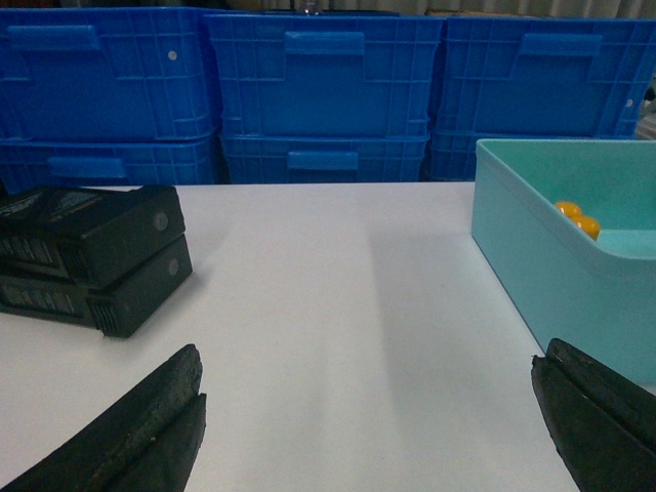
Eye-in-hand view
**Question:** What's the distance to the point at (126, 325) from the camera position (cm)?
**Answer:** 29.5 cm.

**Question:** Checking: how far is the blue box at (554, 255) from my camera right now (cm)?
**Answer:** 26.4 cm.

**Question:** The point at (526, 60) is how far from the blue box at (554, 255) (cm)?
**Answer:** 42.4 cm.

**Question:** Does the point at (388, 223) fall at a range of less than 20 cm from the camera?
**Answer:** Nope.

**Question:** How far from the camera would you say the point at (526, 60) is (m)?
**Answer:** 0.568 m.

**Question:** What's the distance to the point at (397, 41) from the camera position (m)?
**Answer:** 0.529 m.

